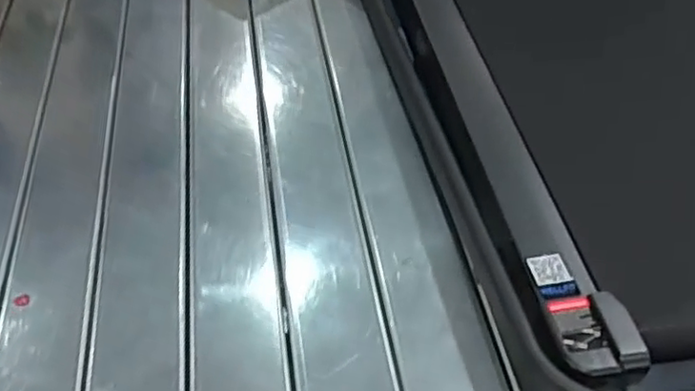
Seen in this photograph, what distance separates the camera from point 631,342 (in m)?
0.55

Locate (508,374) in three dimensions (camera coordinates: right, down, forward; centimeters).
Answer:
(15.0, 16.9, 60.9)

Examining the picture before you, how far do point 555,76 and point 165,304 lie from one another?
561mm

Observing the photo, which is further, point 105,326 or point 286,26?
point 286,26

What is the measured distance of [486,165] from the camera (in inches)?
28.55

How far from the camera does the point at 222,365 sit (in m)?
0.61

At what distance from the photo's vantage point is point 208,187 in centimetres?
79.5

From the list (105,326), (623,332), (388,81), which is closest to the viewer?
(623,332)

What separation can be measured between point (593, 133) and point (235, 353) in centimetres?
50.3

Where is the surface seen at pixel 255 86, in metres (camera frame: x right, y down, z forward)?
(-0.134, -0.154, 0.948)

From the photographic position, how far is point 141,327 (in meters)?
0.64

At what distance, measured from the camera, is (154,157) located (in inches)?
32.80

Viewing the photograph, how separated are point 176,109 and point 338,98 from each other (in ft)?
0.74

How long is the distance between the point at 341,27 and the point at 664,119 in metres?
0.49

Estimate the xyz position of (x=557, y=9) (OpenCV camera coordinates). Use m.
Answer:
(0.259, -0.229, 0.877)

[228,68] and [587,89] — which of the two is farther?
[228,68]

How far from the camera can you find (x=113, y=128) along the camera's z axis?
0.89 m

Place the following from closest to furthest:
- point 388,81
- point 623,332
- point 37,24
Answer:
point 623,332, point 388,81, point 37,24

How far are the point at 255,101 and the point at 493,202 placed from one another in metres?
0.39

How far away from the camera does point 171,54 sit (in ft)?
3.32

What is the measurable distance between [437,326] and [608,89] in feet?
1.30

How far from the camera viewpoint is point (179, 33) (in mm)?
1056

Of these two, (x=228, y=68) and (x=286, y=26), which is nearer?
(x=228, y=68)
